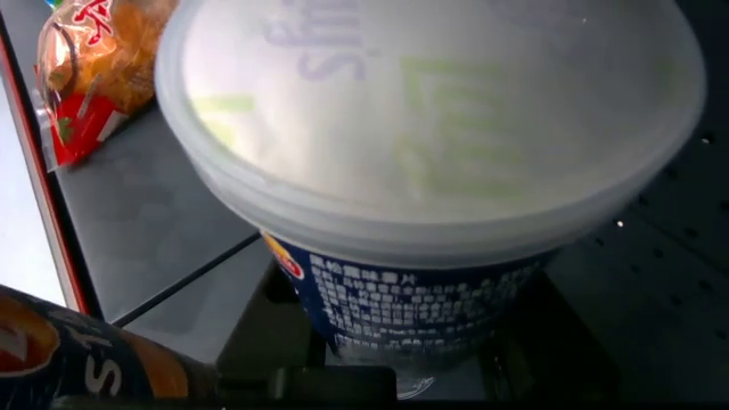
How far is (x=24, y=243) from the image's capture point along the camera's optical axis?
11.43 inches

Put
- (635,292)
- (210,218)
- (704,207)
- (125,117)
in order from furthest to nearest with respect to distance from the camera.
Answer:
1. (125,117)
2. (210,218)
3. (635,292)
4. (704,207)

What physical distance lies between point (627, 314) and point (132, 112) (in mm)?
420

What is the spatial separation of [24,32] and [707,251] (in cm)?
68.6

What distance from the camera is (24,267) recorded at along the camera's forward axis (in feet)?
0.913

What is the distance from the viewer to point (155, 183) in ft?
1.000

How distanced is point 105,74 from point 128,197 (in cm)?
11.2

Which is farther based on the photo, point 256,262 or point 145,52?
point 145,52

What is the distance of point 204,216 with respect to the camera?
283mm

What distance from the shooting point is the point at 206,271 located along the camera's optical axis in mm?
259

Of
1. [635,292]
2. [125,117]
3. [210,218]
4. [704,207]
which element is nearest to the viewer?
[704,207]

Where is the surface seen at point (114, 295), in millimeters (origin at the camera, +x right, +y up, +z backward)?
(-166, -61, -251)

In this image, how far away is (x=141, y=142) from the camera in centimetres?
33.3

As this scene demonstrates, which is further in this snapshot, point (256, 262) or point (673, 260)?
point (256, 262)

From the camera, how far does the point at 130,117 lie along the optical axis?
35.0cm

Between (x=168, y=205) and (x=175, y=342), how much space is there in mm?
111

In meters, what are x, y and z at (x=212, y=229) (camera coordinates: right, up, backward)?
(-0.110, -0.018, -0.277)

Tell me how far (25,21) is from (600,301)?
685 millimetres

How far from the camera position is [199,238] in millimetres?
273

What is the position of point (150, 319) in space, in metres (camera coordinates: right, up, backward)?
(-0.134, -0.073, -0.239)

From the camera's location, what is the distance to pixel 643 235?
0.213m

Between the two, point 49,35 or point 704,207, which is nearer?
point 704,207

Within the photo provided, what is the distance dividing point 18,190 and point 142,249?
0.491 ft
